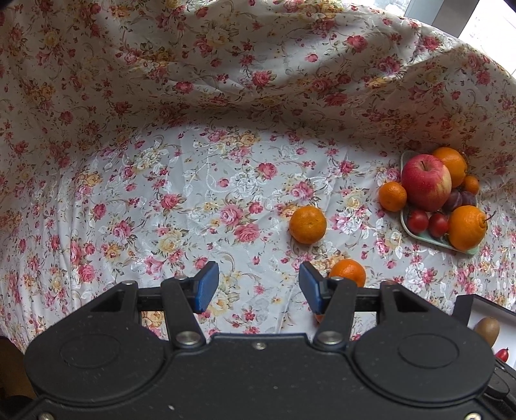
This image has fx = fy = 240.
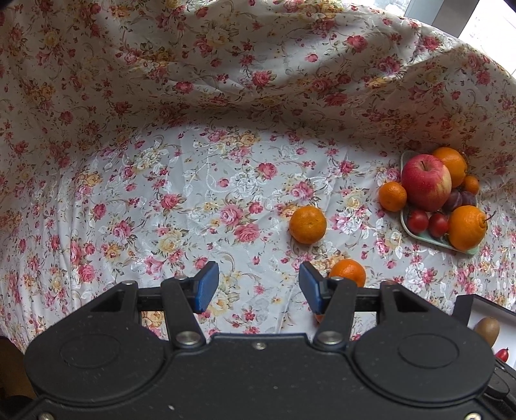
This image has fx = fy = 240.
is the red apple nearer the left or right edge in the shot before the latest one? Right.
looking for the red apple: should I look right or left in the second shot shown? Right.
